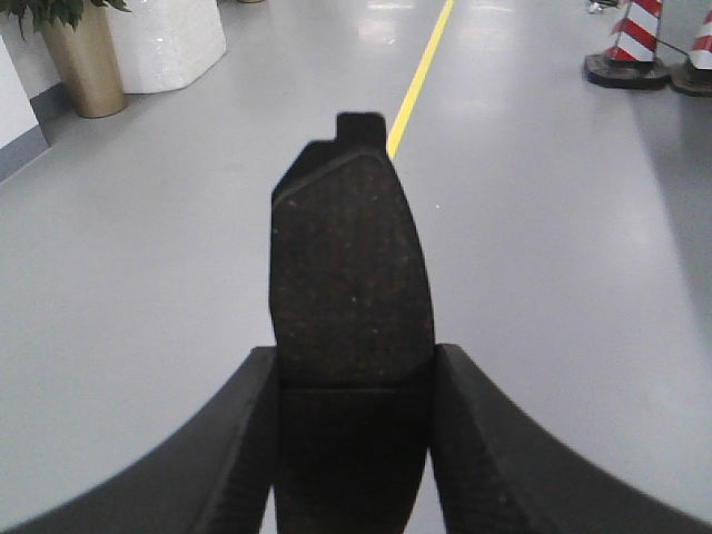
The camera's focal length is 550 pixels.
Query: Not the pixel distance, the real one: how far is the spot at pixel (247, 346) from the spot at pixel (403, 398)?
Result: 1.40 m
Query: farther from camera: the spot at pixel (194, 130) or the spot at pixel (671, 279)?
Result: The spot at pixel (194, 130)
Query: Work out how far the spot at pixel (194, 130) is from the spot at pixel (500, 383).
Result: 1.84 m
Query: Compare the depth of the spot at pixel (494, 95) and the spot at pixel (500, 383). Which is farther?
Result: The spot at pixel (494, 95)
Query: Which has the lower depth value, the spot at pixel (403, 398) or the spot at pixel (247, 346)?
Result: The spot at pixel (403, 398)
